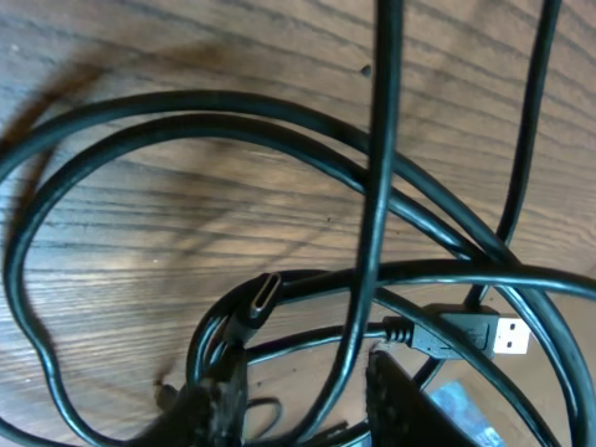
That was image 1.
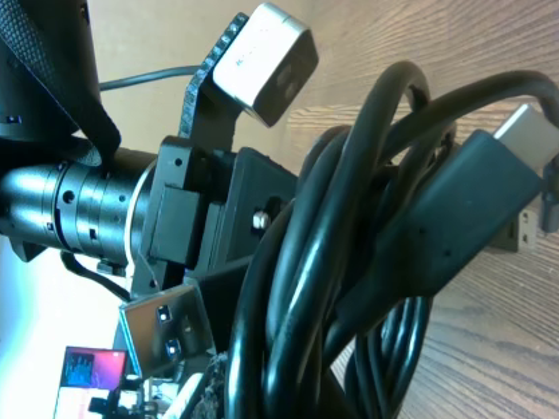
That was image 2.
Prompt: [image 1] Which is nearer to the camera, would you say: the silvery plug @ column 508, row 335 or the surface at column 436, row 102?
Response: The silvery plug @ column 508, row 335.

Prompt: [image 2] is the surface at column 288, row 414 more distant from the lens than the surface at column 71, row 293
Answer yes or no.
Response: No.

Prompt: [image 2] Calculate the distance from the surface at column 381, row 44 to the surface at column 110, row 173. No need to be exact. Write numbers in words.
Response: Forty-seven centimetres.

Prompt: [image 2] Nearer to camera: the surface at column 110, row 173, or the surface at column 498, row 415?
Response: The surface at column 110, row 173.

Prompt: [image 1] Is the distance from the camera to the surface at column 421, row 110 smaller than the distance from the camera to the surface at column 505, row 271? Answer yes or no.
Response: No.

